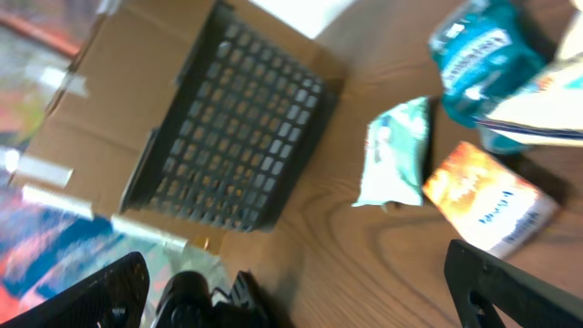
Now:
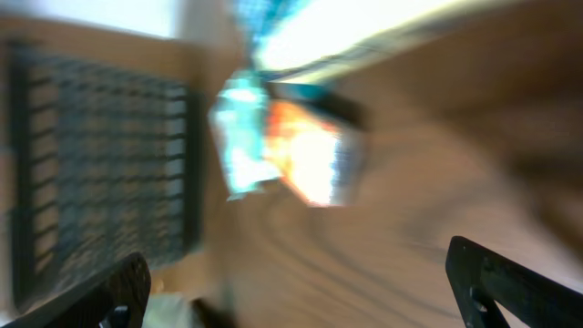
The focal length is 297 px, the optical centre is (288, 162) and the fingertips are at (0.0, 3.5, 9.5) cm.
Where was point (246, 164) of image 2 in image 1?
[384, 180]
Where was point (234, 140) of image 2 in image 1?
[382, 155]
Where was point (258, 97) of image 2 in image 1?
[422, 129]
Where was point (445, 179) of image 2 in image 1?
out of view
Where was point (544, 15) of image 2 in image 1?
out of view
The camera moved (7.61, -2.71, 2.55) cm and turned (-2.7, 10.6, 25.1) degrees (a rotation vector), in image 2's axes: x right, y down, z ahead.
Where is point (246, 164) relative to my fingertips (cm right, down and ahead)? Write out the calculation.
In image 1: (384, 180)
Lens distortion: small
Corrected for the turn = (384, 180) rotated by (2.7, -10.6, -25.1) degrees = (324, 137)
Parallax in x = 324 - 246 = 78 px
Pixels from centre = 324 - 288 = 36 px
Depth = (focal length * move right - pixels from centre * move ahead) / parallax = (297 * 7.61 - 36 * 2.55) / 78 = (2260.17 - 91.8) / 78 = 2168.37 / 78 = 27.8 cm
Right of the camera = (x - centre x) * depth / focal length = (246 - 288) * 27.8 / 297 = -3.9 cm
Down from the camera = (y - centre y) * depth / focal length = (164 - 162) * 27.8 / 297 = 0.2 cm
From the fingertips = (right, down, depth) - fingertips = (-3.9, 0.2, 27.8) - (0.0, 3.5, 9.5) = (-3.9, -3.3, 18.3) cm
If I closed now, would that point be between the fingertips? no
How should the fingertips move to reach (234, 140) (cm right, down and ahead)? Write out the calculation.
In image 1: (382, 155)
Lens distortion: small
Corrected for the turn = (382, 155) rotated by (2.7, -10.6, -25.1) degrees = (312, 116)
Parallax in x = 312 - 234 = 78 px
Pixels from centre = 312 - 288 = 24 px
Depth = (focal length * move right - pixels from centre * move ahead) / parallax = (297 * 7.61 - 24 * 2.55) / 78 = (2260.17 - 61.2) / 78 = 2198.97 / 78 = 28.2 cm
Right of the camera = (x - centre x) * depth / focal length = (234 - 288) * 28.2 / 297 = -5.1 cm
Down from the camera = (y - centre y) * depth / focal length = (140 - 162) * 28.2 / 297 = -2.1 cm
From the fingertips = (right, down, depth) - fingertips = (-5.1, -2.1, 28.2) - (0.0, 3.5, 9.5) = (-5.1, -5.6, 18.7) cm
If I closed now, would that point be between the fingertips? no
